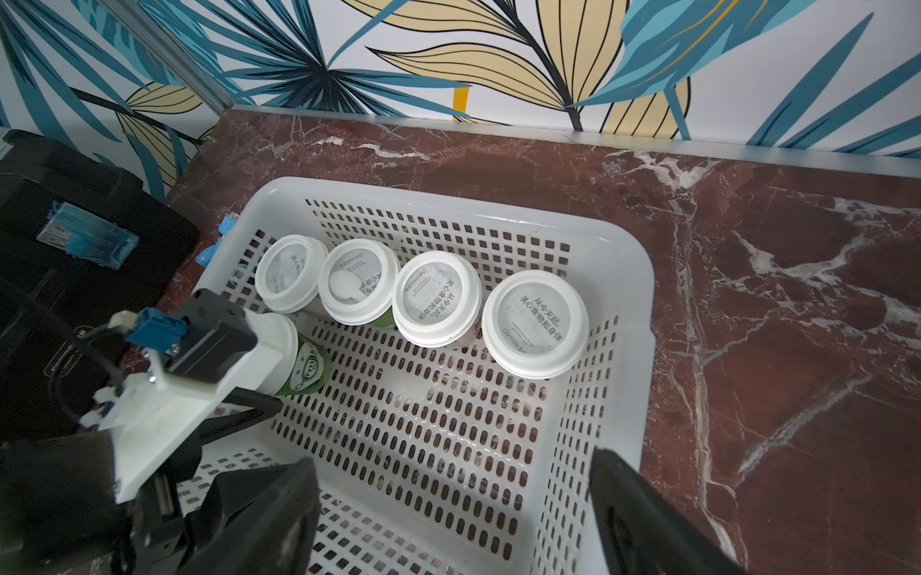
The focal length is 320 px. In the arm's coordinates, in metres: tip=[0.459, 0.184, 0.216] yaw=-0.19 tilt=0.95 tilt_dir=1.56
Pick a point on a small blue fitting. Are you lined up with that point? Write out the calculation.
Small blue fitting: pixel (158, 332)
Going straight down, the gripper lands at: (512, 459)
Offset right in the picture ≈ -0.138 m
Offset up in the picture ≈ 0.048 m
Picture right, in the arm's axes = (cos(yaw), sin(yaw)) = (cos(-0.19), sin(-0.19)) = (0.982, -0.189)
Picture up, in the arm's axes = (-sin(yaw), cos(yaw)) = (0.189, 0.982)
Move = offset right · picture right + offset up · picture up = -0.138 · (0.982, -0.189) + 0.048 · (0.189, 0.982) = (-0.126, 0.073) m
New position = tip + move = (0.459, 0.184) + (-0.126, 0.073) = (0.333, 0.257) m
Length of the move = √((-0.126)² + 0.073²) = 0.146 m
Lined up (within 0.02 m)? 0.146 ≥ 0.02, so no
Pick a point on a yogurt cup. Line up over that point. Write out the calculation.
Yogurt cup: pixel (535, 316)
Going straight down, the gripper lands at: (512, 459)
Offset right in the picture ≈ 0.029 m
Offset up in the picture ≈ 0.083 m
Picture right, in the arm's axes = (cos(yaw), sin(yaw)) = (cos(-0.19), sin(-0.19)) = (0.982, -0.189)
Picture up, in the arm's axes = (-sin(yaw), cos(yaw)) = (0.189, 0.982)
Move = offset right · picture right + offset up · picture up = 0.029 · (0.982, -0.189) + 0.083 · (0.189, 0.982) = (0.044, 0.076) m
New position = tip + move = (0.459, 0.184) + (0.044, 0.076) = (0.503, 0.260) m
Length of the move = √(0.044² + 0.076²) = 0.088 m
Already lined up (within 0.02 m)? 0.088 ≥ 0.02, so no
